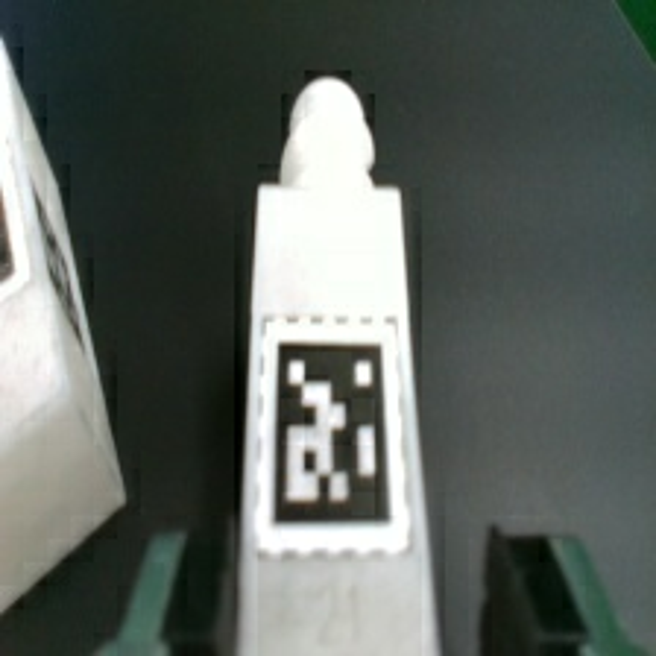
real distance the spot at (472, 311) to the spot at (513, 101) = 5.2 centimetres.
est. distance the spot at (226, 499) to the spot at (352, 60) = 9.4 centimetres.
the spot at (226, 499) depth from viewpoint = 10.8 centimetres.
the spot at (142, 493) camera distance = 10.8 centimetres.
range to the spot at (472, 311) = 12.7 centimetres.
farther from viewpoint the spot at (267, 470) vs the spot at (352, 60) = The spot at (352, 60).
the spot at (593, 329) depth estimate = 12.6 centimetres.
the spot at (267, 470) ↔ the spot at (593, 329) distance = 9.5 centimetres.
